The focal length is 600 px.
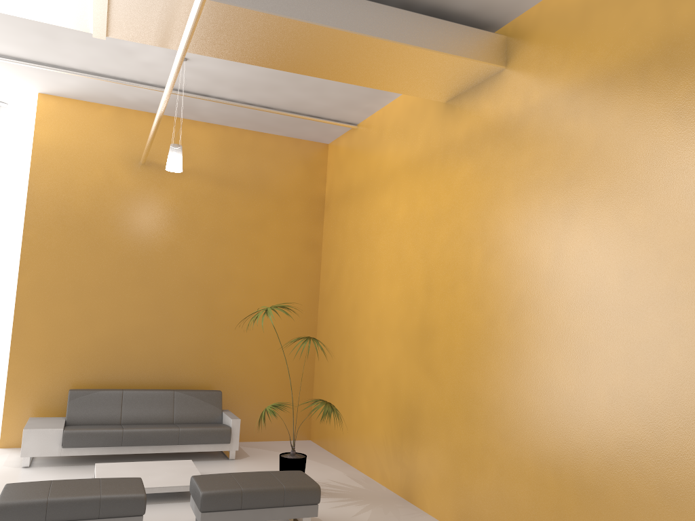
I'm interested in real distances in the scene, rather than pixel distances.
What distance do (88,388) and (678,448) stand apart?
6.84 metres

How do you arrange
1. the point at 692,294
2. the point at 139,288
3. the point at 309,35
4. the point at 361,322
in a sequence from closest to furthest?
the point at 692,294
the point at 309,35
the point at 361,322
the point at 139,288

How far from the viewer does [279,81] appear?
693 centimetres

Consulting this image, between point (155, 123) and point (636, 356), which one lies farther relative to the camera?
point (155, 123)

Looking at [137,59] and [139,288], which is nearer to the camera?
[137,59]

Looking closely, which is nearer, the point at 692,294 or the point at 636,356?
the point at 692,294

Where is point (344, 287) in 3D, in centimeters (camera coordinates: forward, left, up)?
(823, 4, -38)

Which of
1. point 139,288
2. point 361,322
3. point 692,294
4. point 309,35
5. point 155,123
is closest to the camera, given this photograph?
point 692,294

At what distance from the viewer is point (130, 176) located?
817 centimetres

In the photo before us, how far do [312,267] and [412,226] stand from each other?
2.83 metres

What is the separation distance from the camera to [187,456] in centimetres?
748

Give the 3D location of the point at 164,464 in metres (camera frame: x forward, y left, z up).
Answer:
(6.48, 1.97, -2.20)

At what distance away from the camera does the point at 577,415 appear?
4.17 metres

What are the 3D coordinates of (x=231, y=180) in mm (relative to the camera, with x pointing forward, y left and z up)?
(8701, 1683, 1163)

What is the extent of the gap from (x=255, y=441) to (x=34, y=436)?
117 inches

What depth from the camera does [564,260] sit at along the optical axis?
4417mm

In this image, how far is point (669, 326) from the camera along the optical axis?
3.56 metres

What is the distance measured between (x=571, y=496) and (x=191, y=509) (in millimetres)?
3357

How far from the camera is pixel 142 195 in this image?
821 cm

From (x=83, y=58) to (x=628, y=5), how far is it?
5452 millimetres

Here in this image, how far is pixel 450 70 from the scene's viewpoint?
5371mm

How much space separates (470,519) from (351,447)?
8.52ft

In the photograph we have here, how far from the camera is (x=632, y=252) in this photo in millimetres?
3858
